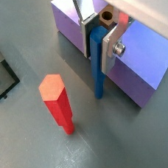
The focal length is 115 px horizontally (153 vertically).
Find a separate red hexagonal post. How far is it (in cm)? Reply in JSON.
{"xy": [57, 102], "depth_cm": 9.8}
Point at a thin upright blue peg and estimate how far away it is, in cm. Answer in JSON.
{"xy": [98, 66], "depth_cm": 15.2}
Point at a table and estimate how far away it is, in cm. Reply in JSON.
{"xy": [133, 143], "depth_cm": 17.6}
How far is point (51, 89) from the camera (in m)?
0.099
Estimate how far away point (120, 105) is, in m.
0.201
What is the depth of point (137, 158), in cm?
16.8
